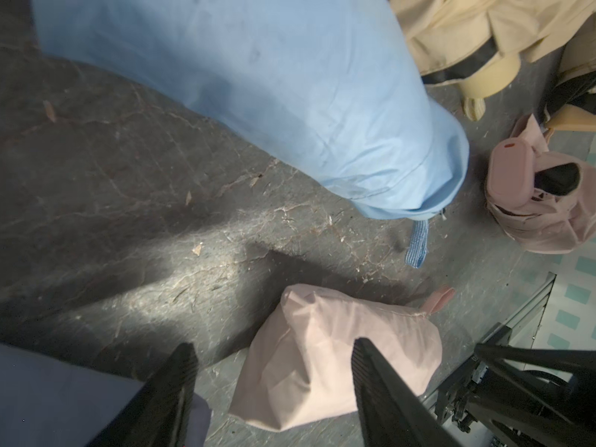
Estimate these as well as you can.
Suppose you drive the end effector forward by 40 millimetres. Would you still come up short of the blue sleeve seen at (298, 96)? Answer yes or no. no
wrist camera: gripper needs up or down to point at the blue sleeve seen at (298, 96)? up
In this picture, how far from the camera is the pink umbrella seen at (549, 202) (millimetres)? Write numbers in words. two hundred six millimetres
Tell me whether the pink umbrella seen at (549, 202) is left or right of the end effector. right
